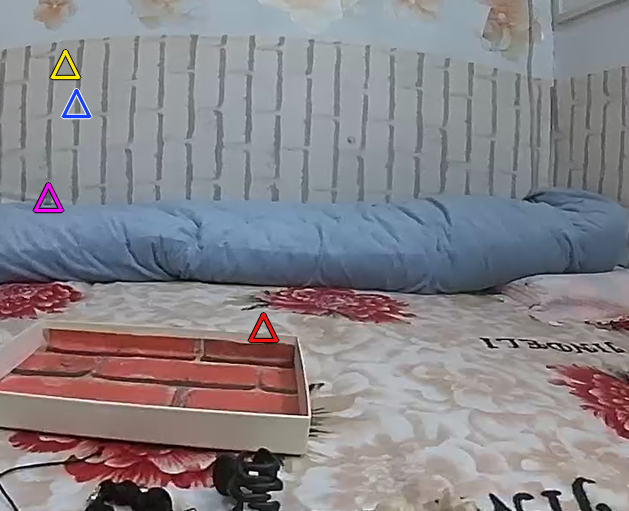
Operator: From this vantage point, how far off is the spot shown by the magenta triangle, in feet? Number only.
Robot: 4.6
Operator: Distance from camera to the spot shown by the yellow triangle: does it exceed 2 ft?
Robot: yes
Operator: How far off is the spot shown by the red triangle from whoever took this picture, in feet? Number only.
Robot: 2.5
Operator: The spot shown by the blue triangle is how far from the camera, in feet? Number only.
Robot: 4.5
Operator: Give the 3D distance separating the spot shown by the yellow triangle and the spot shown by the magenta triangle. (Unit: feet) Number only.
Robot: 1.3
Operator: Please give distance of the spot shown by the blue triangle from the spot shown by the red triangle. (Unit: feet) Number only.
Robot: 3.3
